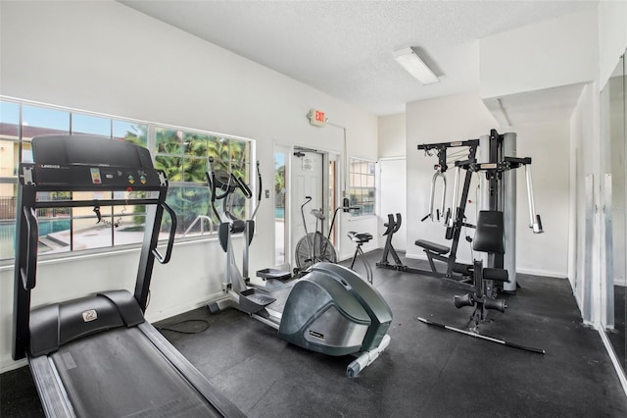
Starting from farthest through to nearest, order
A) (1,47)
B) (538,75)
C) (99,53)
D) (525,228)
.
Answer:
(525,228) → (538,75) → (99,53) → (1,47)

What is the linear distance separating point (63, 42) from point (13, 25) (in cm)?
30

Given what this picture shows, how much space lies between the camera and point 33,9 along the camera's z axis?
95.0 inches

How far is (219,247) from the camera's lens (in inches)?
151

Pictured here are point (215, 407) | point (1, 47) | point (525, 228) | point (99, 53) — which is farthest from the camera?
point (525, 228)

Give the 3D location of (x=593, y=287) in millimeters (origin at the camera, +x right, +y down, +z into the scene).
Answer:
(2767, 771, 3018)

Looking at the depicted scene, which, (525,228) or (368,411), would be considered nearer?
(368,411)

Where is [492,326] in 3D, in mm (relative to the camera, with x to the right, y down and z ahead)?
(1838, 1203, 3135)

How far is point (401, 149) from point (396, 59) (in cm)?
308

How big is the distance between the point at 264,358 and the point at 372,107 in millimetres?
5405

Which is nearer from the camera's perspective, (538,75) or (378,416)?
(378,416)

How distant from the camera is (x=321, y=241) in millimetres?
4598

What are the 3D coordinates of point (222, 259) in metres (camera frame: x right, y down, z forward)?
(-1.15, 0.64, 3.87)

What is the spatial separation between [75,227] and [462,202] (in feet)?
14.3

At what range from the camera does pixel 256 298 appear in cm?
327

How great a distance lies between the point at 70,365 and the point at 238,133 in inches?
114

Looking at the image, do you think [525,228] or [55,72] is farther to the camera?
[525,228]

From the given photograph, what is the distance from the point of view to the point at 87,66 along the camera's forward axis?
2701 millimetres

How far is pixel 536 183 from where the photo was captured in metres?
4.94

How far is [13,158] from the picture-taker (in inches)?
96.4

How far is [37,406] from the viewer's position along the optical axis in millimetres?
1955

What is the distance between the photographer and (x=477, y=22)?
325 cm

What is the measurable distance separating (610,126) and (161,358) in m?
3.99
